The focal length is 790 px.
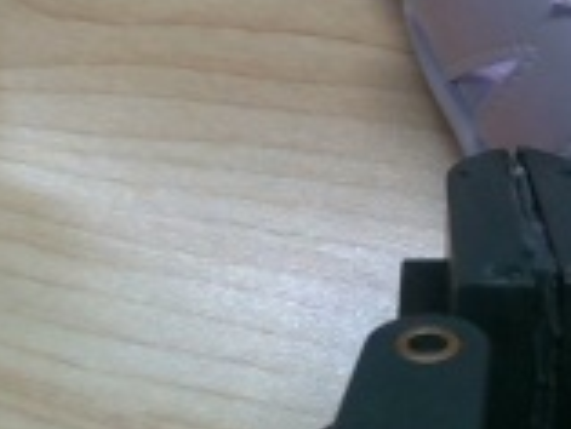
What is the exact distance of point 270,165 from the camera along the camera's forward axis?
0.140 meters

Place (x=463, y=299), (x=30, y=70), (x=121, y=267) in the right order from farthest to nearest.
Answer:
(x=30, y=70), (x=121, y=267), (x=463, y=299)

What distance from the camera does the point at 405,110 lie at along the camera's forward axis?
0.140m

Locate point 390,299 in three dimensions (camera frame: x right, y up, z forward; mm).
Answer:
(17, -14, 126)

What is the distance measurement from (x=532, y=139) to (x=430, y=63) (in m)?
0.042

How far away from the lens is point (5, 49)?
0.528 feet

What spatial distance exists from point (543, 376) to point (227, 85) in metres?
0.091

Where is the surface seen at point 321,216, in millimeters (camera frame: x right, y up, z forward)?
(7, 0, 134)

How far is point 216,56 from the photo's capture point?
0.499 feet

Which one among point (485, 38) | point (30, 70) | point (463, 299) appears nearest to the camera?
point (463, 299)

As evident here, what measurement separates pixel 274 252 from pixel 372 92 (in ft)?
0.113

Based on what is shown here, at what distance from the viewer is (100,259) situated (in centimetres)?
13.8

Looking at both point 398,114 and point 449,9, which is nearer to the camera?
point 449,9

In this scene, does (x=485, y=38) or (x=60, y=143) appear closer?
(x=485, y=38)

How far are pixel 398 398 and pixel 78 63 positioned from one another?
0.112 meters

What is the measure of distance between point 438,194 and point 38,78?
78mm

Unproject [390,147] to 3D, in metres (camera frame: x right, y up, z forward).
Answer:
(0.019, 0.012, 0.138)

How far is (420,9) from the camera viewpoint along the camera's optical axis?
4.76 inches

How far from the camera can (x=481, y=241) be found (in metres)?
0.080

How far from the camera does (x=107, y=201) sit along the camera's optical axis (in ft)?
0.469

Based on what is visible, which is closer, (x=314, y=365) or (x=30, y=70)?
(x=314, y=365)

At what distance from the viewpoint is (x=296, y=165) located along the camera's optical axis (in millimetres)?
139

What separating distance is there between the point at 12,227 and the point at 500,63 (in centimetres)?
8.6
